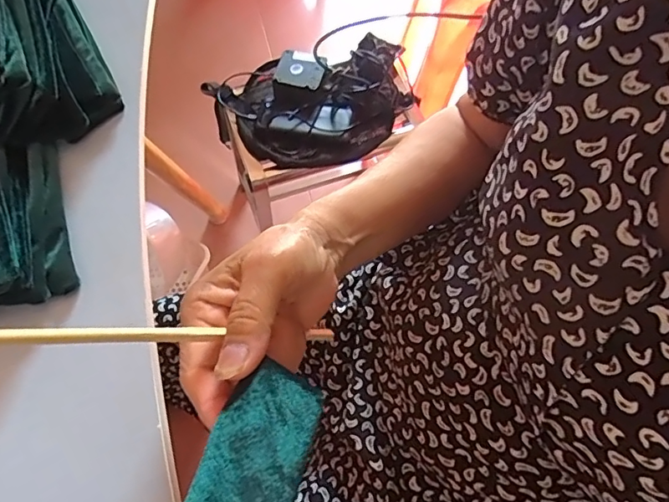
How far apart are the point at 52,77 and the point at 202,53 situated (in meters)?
1.12

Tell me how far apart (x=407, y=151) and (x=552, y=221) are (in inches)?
6.43

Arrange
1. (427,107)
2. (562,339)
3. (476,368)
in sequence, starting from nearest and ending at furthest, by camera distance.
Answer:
(562,339) < (476,368) < (427,107)

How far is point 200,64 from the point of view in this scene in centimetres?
138.1

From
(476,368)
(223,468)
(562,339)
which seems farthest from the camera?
(476,368)

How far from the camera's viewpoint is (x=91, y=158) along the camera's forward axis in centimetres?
36.8

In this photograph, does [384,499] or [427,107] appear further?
[427,107]

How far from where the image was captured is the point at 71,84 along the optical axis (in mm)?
362

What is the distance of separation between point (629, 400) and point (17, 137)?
0.38m

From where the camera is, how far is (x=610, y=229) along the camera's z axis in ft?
0.76

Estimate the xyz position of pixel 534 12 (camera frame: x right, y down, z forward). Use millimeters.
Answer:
(108, -129, 292)

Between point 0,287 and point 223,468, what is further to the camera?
point 0,287

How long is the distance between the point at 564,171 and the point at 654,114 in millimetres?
39

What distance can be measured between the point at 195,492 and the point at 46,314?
0.563 feet

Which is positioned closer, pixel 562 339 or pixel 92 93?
pixel 562 339

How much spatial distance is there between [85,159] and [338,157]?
1.651 feet

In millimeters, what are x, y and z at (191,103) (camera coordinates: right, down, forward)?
(-382, -392, 1353)

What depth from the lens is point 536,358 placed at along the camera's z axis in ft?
0.89

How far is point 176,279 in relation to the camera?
3.289 feet

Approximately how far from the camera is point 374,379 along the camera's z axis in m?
0.47

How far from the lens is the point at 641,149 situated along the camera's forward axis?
0.714 feet

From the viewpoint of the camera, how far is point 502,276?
0.28 metres

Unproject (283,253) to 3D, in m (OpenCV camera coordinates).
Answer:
(-0.026, 0.001, 0.263)
